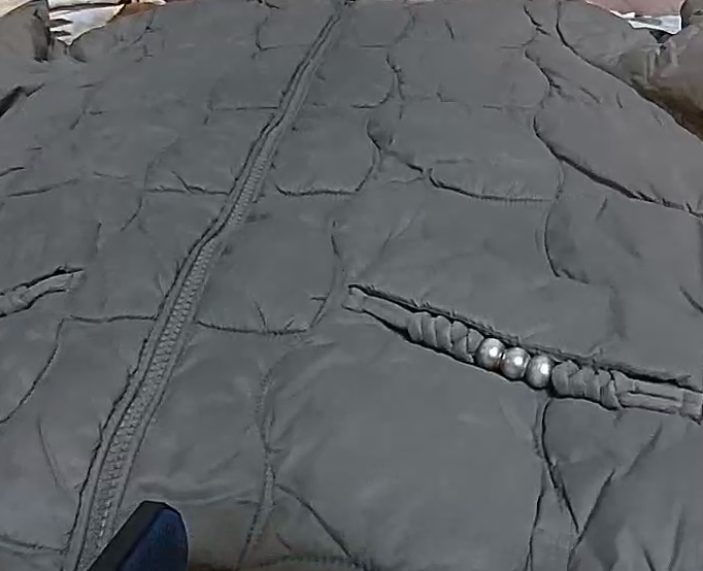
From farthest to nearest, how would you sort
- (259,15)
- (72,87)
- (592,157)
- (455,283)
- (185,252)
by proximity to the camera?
(259,15), (72,87), (592,157), (185,252), (455,283)

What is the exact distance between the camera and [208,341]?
0.233 metres

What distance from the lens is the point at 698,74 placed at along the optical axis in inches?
12.86

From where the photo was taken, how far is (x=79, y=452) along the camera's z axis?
19.8cm

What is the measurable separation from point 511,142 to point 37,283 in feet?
0.825

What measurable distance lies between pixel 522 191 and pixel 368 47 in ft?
0.688

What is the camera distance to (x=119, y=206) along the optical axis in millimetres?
316

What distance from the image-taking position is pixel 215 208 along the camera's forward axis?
305 mm

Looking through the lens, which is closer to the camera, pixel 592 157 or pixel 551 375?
pixel 551 375

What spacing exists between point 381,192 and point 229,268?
0.085m

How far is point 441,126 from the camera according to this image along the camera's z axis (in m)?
0.346

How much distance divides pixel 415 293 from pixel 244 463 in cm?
9.5

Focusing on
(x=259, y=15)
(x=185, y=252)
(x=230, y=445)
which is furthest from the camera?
(x=259, y=15)

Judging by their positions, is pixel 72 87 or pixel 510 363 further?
pixel 72 87

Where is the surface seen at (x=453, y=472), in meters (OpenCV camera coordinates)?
(0.030, 0.057, 0.187)

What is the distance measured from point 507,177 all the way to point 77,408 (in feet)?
0.724

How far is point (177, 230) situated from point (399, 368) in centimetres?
13.6

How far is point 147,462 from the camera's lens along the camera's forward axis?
7.62 inches

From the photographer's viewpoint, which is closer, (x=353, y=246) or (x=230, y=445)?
(x=230, y=445)

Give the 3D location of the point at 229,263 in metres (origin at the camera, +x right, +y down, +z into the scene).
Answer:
(-0.052, -0.010, 0.268)

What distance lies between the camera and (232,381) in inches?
8.54

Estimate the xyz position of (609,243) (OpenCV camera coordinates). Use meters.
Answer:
(0.111, -0.019, 0.258)

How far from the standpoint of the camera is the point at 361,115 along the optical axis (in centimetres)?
36.4
